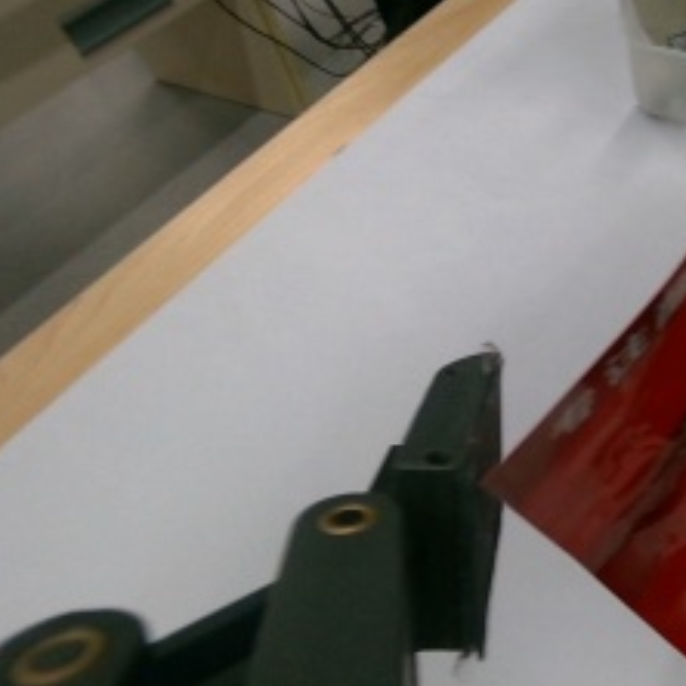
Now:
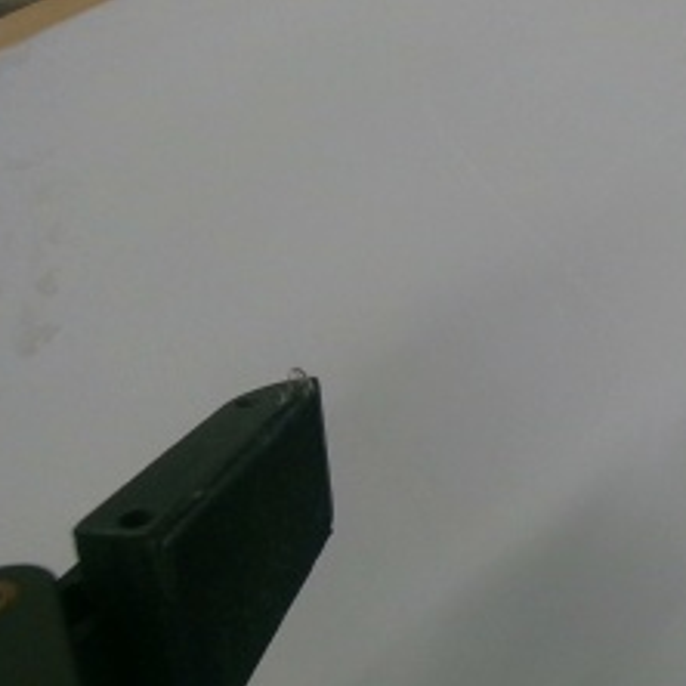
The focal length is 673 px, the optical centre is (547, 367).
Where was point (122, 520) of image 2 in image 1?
on the gripper
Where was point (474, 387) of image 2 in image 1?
out of view
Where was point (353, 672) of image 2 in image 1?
out of view
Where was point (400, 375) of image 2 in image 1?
out of view
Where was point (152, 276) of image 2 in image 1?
out of view
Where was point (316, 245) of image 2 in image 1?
out of view
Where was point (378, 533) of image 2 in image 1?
out of view
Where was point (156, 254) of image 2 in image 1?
out of view
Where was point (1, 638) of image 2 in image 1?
on the gripper
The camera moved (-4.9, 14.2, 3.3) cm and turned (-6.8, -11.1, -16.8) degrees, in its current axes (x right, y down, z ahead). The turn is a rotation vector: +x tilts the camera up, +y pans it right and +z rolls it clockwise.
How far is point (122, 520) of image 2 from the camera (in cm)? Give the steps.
In image 1: it moves with the camera, so can't triangulate
Estimated depth ≈ 6.2 cm
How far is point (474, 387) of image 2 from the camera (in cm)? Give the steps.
In image 1: out of view, so can't triangulate
Estimated depth ≈ 17.0 cm
